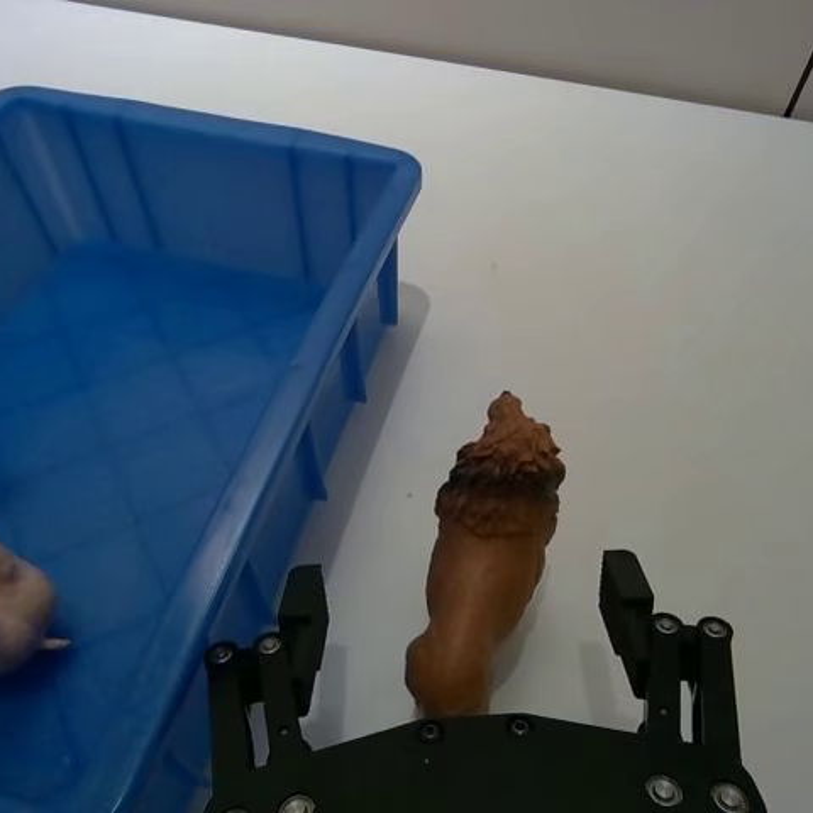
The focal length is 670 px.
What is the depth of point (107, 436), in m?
0.252
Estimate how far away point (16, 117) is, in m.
0.267
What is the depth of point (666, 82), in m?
0.448
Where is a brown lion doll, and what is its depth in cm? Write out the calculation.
Position in the image: (490, 561)
Endpoints: (434, 546), (541, 573)
Size in pixels = √((541 − 434)² + (573 − 546)²) = 110 px
Actual size ≈ 3.0 cm
Depth = focal length × actual size / size in pixels = 670 × 3.0 / 110 = 18.3 cm
